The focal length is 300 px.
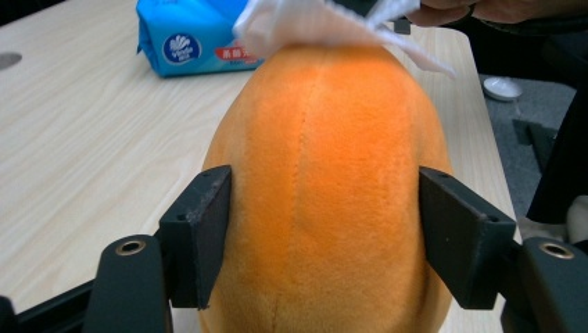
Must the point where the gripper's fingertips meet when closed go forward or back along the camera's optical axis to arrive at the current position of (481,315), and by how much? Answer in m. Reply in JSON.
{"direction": "forward", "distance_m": 0.039}

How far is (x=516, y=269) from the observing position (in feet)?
0.213

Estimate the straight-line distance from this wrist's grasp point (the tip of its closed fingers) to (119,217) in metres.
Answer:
0.149

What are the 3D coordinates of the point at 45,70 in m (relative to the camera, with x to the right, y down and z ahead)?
(-0.269, -0.105, 0.322)

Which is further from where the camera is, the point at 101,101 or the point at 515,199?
the point at 515,199

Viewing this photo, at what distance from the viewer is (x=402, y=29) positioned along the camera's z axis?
1.310 feet

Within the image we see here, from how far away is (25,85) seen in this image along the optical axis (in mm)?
301

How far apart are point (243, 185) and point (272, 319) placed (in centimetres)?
3.6

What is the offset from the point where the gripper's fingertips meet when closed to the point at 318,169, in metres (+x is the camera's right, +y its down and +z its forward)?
(-0.003, -0.007, -0.035)

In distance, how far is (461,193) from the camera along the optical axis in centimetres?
7.7

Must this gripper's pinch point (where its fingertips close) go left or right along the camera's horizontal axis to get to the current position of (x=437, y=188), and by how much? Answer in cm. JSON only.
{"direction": "right", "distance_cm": 3.0}

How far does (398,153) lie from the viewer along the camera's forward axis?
0.269 feet

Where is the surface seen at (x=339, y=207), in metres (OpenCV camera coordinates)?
(0.011, 0.010, 0.077)

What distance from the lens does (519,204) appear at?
3.310 ft

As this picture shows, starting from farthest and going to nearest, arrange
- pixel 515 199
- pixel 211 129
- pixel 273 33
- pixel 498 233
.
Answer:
pixel 515 199 > pixel 211 129 > pixel 273 33 > pixel 498 233

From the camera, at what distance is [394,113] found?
0.085 meters

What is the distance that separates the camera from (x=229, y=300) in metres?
0.083

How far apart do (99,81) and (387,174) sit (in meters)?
0.332

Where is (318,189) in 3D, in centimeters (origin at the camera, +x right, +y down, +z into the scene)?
(0.6, 0.6, 7.8)

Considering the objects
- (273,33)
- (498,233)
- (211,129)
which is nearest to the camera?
(498,233)

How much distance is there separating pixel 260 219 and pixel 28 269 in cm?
17.2

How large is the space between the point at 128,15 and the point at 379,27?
0.449 m

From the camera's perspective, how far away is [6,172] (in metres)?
0.220

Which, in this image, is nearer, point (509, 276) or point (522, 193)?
point (509, 276)

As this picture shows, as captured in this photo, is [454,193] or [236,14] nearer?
[454,193]

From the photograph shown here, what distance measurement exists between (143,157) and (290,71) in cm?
18.1

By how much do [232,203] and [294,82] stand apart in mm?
40
